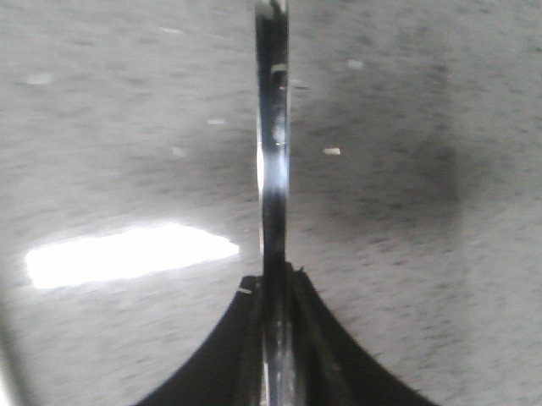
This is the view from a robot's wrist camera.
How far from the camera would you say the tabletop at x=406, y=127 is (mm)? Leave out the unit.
183

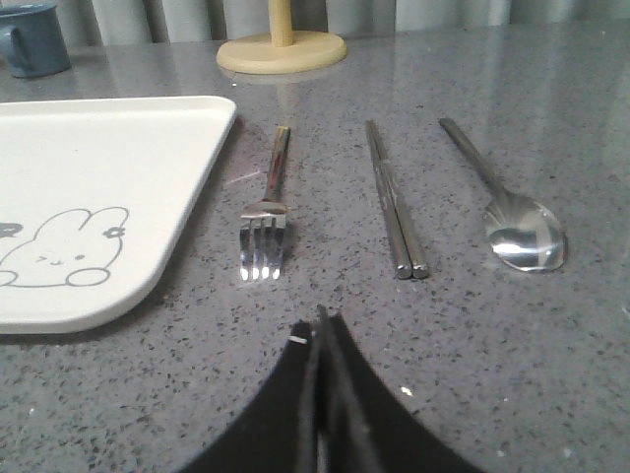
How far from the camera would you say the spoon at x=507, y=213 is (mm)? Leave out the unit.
242

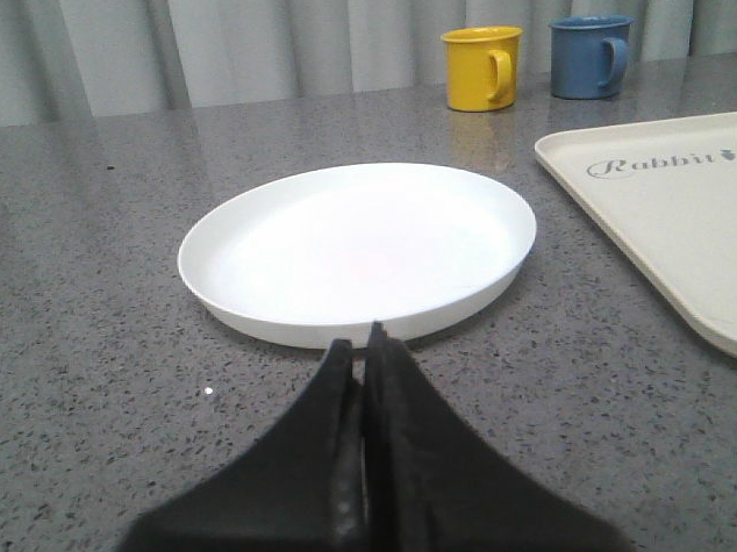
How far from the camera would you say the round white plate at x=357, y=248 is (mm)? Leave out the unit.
322

